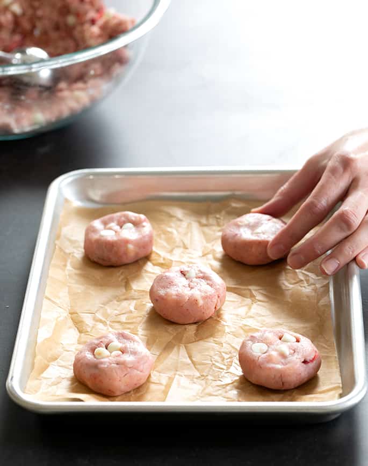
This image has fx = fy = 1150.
- Give me the depth of the brown parchment paper at pixel (170, 342). Use mm.
= 841
- Quick one: the pink dough at pixel (279, 360) nearer the lens than the spot at (23, 205)?
= yep
- Find the distance between the spot at (155, 189) and the camera. Use mm.
= 988
- How far does the camera sit from the spot at (364, 251)? Use mm.
= 872
- What's the camera's distance to the spot at (54, 301)? Use mm.
= 875
- Any idea how far the pink dough at pixel (279, 360) is from the brown parchment paper at pixel (170, 342)? Use mm.
= 87
